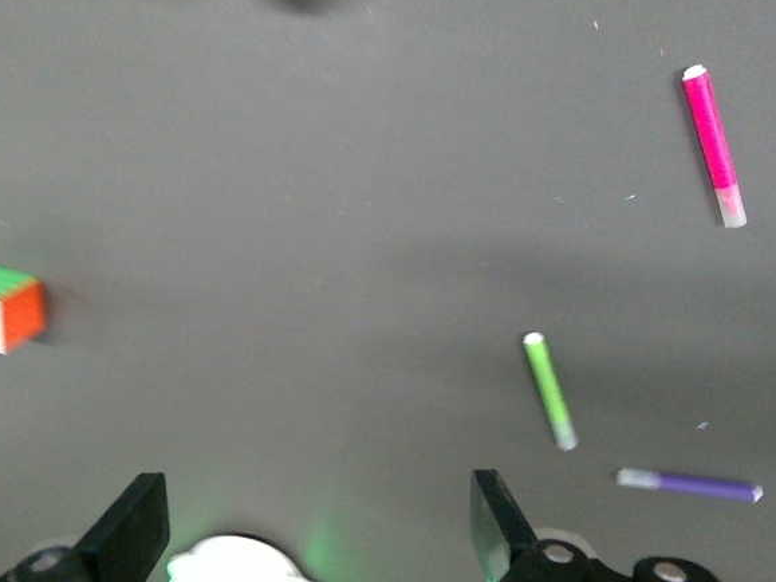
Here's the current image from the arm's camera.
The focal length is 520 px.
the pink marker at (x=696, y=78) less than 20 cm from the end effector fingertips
No.

